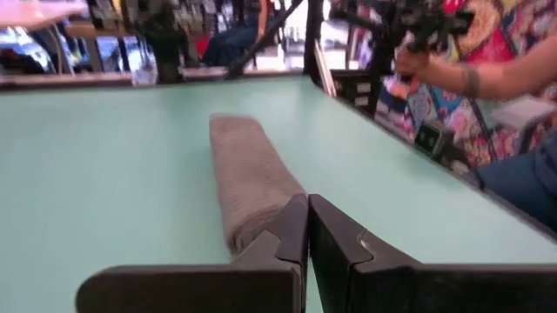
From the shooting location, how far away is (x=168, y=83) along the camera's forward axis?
0.696 metres

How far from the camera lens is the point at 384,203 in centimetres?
35.7

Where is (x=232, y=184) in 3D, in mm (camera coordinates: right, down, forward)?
(-49, 26, 285)

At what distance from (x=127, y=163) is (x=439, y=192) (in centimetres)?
43.3

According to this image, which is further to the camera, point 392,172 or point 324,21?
point 324,21

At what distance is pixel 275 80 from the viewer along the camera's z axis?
31.46 inches

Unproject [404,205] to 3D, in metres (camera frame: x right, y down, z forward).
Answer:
(0.155, 0.058, 0.354)

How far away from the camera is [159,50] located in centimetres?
64.6

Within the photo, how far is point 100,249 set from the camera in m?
0.266

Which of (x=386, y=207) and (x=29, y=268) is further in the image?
(x=386, y=207)

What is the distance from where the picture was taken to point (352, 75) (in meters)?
0.856

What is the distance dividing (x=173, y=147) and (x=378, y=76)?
70.0 cm

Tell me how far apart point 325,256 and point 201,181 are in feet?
1.035

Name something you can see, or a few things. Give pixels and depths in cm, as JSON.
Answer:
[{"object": "towel", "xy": [248, 174], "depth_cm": 30.3}]

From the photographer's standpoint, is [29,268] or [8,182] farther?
[8,182]

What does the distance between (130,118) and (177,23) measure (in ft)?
0.640

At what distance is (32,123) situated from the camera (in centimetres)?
48.6

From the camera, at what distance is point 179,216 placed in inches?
12.31
